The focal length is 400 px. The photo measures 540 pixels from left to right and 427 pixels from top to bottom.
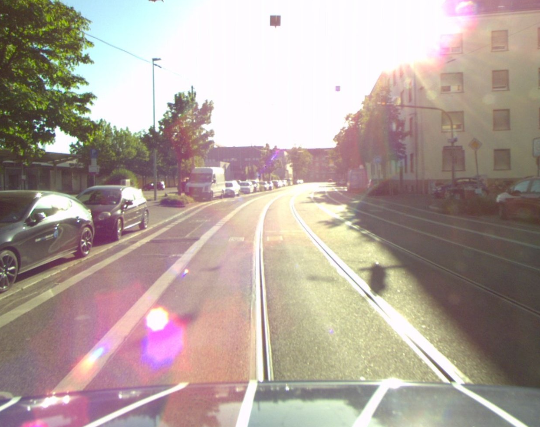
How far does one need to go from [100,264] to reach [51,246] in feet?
4.93

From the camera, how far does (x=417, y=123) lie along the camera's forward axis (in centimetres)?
3305

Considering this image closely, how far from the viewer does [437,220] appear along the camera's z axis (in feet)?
49.2

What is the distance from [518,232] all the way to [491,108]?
2406 centimetres

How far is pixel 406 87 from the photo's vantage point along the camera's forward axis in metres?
37.1

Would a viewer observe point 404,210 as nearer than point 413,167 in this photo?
Yes

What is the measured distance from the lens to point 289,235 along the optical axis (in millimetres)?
11634

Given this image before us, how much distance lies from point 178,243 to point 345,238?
448 cm

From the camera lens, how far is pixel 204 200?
2986cm

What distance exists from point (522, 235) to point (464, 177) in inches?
920

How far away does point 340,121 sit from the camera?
5068cm

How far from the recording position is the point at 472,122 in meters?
32.1

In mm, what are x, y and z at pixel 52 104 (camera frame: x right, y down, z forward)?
(-6998, -3485, 12072)

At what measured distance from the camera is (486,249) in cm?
910

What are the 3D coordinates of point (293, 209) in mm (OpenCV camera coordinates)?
(1141, -270, 21240)

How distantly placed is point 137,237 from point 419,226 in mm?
9094

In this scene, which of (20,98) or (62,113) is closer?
(20,98)

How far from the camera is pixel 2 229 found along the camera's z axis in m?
6.17

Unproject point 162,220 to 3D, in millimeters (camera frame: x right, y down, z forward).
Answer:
(-4701, 245, 16927)

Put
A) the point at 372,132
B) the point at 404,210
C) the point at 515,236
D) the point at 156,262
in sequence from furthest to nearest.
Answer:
the point at 372,132 > the point at 404,210 > the point at 515,236 > the point at 156,262

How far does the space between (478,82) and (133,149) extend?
45725mm

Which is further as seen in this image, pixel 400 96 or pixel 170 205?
pixel 400 96

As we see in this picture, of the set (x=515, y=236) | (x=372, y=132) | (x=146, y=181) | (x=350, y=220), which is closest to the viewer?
(x=515, y=236)
